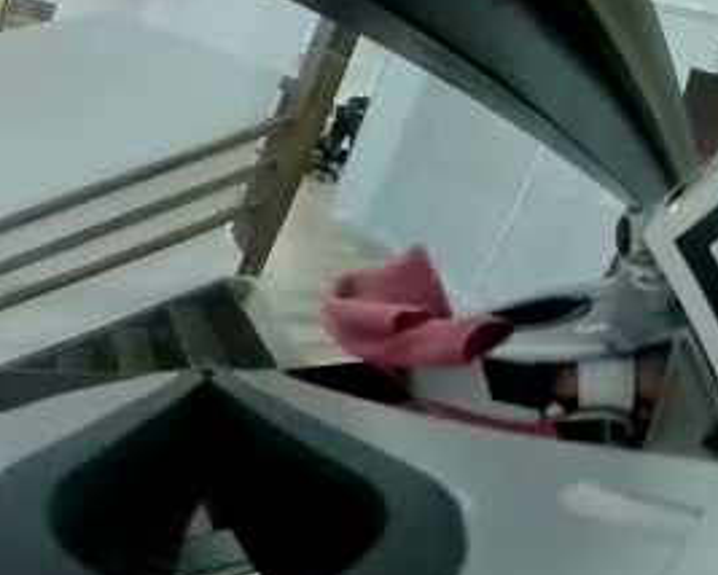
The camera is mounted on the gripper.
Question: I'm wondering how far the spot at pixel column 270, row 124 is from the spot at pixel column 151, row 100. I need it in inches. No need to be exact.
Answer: About 18 inches.

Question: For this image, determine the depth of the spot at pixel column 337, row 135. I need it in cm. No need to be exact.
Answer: About 419 centimetres.

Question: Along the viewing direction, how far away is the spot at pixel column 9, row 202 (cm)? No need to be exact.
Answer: About 100 centimetres.

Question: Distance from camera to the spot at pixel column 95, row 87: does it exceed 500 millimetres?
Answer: Yes.

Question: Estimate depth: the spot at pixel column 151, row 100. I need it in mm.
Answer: About 1132 millimetres.

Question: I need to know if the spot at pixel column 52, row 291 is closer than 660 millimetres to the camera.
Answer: No.

